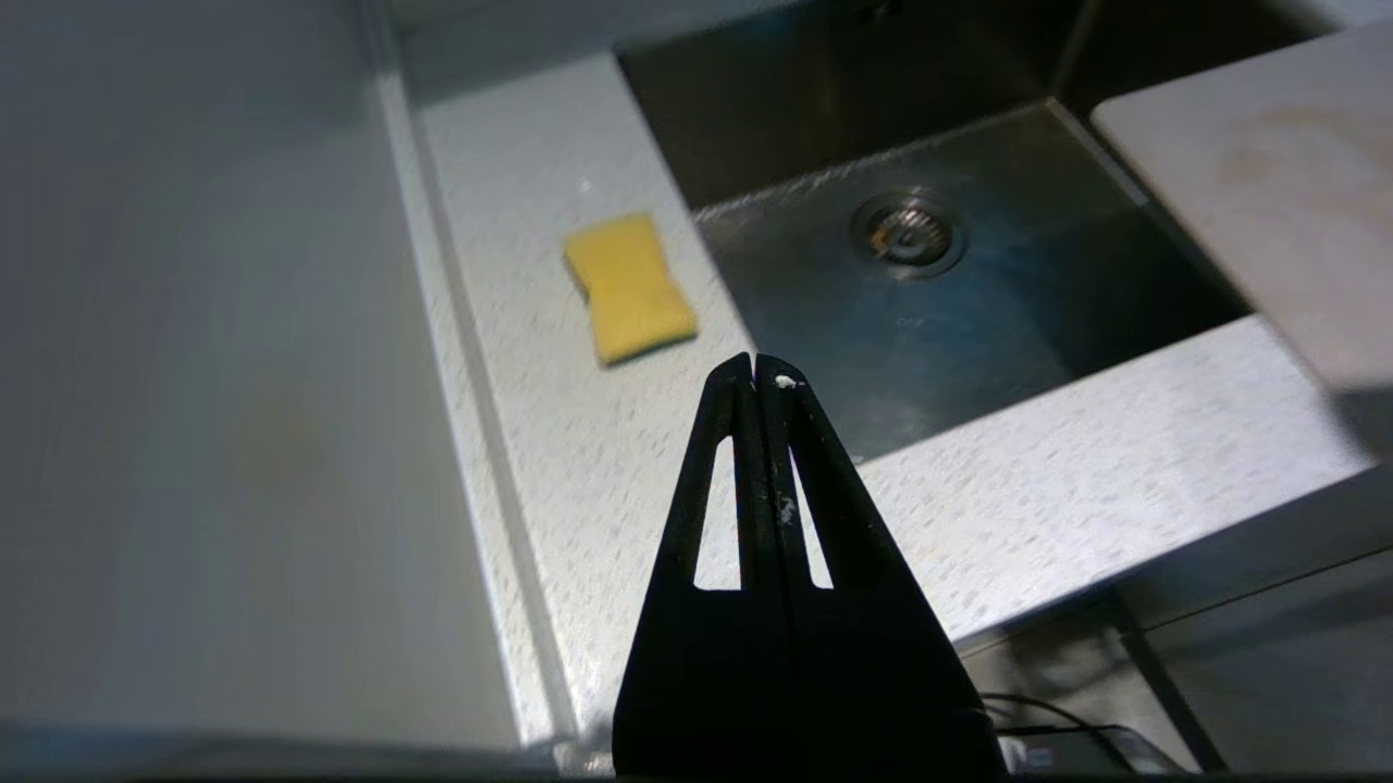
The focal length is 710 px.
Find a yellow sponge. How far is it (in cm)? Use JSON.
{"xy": [630, 285], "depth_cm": 44.3}
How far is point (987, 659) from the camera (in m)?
1.112
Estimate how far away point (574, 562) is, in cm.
38.9
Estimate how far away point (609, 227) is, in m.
0.470
